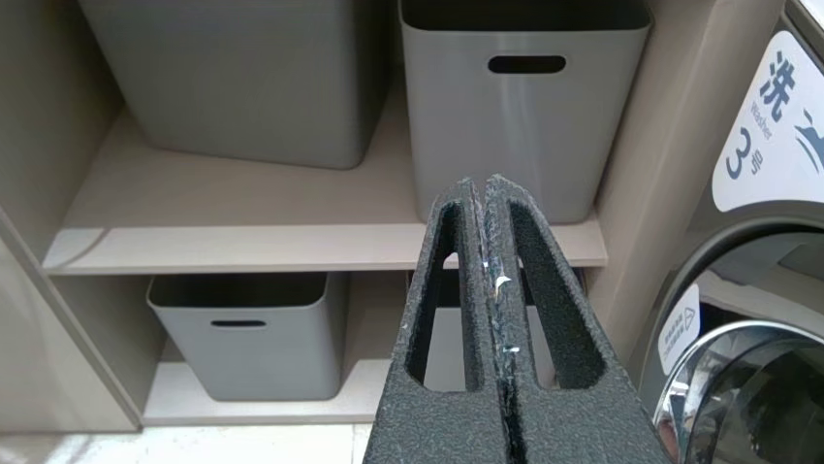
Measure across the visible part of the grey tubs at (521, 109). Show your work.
True size ≈ 23.9 cm
Edges: (408, 109), (623, 109)
Apparent size = 623 − 408 = 215 px
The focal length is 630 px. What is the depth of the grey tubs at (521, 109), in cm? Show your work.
Distance = focal length × true size ÷ apparent size = 630 × 23.9 ÷ 215 = 70.0 cm
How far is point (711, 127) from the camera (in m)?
0.57
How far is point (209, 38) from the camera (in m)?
0.77
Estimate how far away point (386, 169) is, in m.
0.93
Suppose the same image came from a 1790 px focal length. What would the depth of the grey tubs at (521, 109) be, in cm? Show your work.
Distance = focal length × true size ÷ apparent size = 1790 × 23.9 ÷ 215 = 199.0 cm
